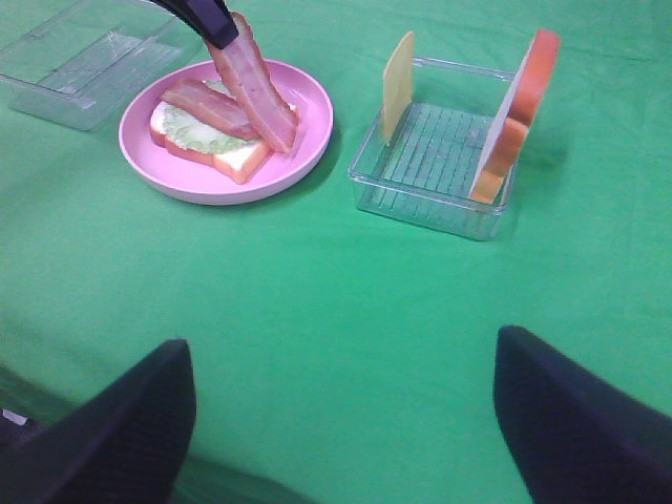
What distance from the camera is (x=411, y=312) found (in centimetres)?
40.8

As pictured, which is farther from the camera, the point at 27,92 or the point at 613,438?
the point at 27,92

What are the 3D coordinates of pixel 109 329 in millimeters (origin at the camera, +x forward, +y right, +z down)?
(402, -172, 73)

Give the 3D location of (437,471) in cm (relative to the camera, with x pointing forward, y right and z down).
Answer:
(33.2, 6.4, 15.0)

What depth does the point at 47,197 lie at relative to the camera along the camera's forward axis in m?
0.492

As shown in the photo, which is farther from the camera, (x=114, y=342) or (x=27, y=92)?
(x=27, y=92)

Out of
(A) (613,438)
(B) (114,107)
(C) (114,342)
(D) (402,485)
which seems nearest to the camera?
(A) (613,438)

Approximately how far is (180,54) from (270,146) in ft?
0.759

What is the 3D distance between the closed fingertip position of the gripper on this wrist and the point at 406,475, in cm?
24.7

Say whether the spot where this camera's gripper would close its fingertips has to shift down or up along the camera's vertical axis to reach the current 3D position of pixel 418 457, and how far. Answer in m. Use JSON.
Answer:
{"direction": "down", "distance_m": 0.112}

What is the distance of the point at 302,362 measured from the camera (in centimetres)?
38.2

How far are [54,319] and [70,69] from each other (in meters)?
0.356

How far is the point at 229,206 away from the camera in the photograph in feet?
1.585

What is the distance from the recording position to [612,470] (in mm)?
75

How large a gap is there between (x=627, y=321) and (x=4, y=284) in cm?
49.0

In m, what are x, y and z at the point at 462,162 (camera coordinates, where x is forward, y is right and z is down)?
(0.518, 0.125, -0.070)

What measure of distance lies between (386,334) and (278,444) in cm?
11.0

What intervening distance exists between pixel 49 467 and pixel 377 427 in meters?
0.305

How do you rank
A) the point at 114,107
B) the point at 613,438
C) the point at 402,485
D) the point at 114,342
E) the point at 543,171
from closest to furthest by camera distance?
the point at 613,438, the point at 402,485, the point at 114,342, the point at 543,171, the point at 114,107

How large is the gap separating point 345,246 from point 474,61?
1.068 feet

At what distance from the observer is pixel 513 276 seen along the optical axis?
1.408ft

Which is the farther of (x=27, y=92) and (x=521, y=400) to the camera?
(x=27, y=92)

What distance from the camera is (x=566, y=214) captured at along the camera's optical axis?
47.3 cm

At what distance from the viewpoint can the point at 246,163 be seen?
0.490 m

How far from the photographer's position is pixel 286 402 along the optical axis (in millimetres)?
363

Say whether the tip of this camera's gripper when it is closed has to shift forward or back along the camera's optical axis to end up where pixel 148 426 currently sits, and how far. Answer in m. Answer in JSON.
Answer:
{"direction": "back", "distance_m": 0.027}

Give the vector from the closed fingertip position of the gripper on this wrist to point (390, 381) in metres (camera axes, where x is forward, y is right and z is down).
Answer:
(0.251, 0.038, 0.074)
